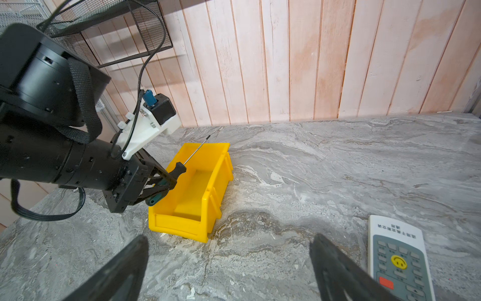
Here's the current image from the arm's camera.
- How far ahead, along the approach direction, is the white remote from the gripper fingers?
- 6.7 centimetres
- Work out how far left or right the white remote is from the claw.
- Right by 21.2 centimetres
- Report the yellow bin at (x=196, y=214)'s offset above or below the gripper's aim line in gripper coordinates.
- Down by 18.2 centimetres
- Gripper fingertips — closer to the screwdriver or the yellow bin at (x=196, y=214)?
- The screwdriver
